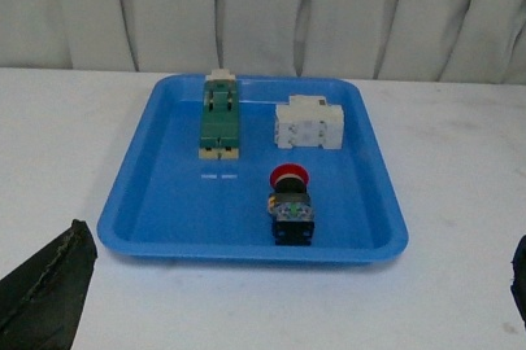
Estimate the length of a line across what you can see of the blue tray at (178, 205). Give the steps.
Actual size ≈ 26.1 cm
Edge pixels: (121, 165), (387, 172)
Size in the image = √((387 − 121)² + (172 − 165)²) = 266 px
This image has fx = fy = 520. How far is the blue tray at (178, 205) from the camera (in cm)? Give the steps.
Distance = focal length × actual size ÷ size in the image = 520 × 26.1 ÷ 266 = 51.0 cm
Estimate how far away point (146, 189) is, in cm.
52.6
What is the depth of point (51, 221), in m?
0.493
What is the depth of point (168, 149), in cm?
59.2
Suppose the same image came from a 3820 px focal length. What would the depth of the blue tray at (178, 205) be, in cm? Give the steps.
Distance = focal length × actual size ÷ size in the image = 3820 × 26.1 ÷ 266 = 374.8 cm
